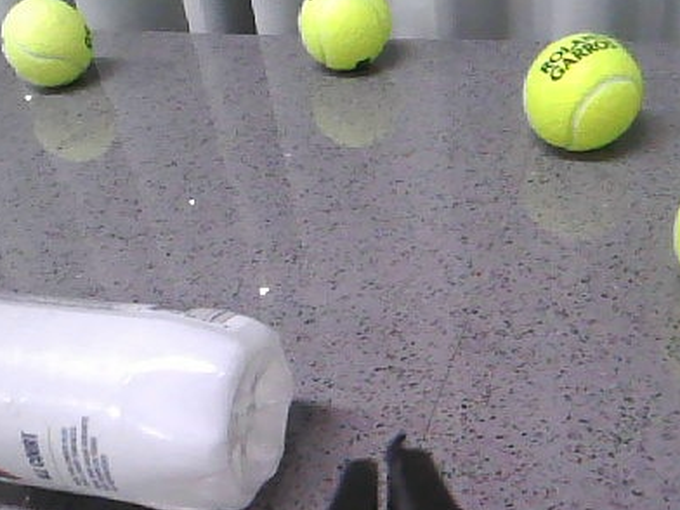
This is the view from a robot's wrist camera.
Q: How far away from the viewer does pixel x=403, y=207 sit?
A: It's about 47.7 cm away.
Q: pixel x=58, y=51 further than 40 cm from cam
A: yes
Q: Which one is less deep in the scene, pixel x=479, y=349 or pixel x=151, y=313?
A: I'd say pixel x=151, y=313.
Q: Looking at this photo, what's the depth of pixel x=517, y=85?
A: Its depth is about 59.0 cm.
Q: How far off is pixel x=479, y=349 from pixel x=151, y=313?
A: roughly 14.5 cm
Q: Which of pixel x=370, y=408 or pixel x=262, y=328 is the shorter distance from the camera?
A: Pixel x=262, y=328 is closer to the camera.
